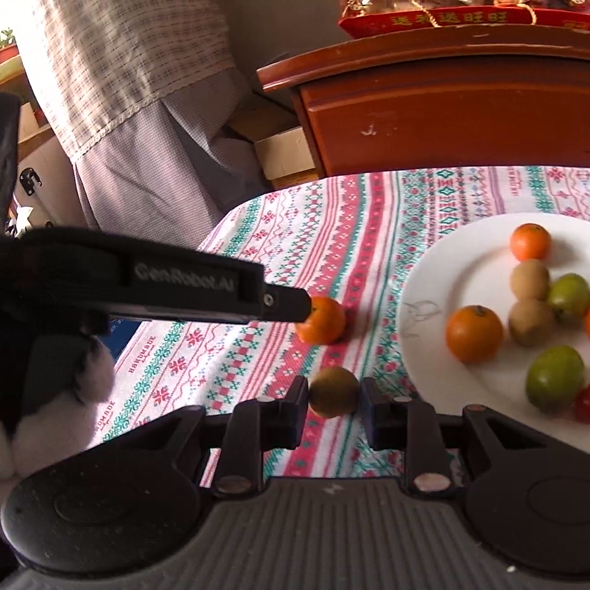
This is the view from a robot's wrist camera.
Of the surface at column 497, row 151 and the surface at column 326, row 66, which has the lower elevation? The surface at column 497, row 151.
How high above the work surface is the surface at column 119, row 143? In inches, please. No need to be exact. 6 inches.
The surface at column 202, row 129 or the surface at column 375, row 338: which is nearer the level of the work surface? The surface at column 375, row 338.
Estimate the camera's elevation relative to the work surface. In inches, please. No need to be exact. 6 inches.
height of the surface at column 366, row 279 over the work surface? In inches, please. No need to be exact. 0 inches.
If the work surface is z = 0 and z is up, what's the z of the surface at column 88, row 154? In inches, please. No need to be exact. 7 inches.
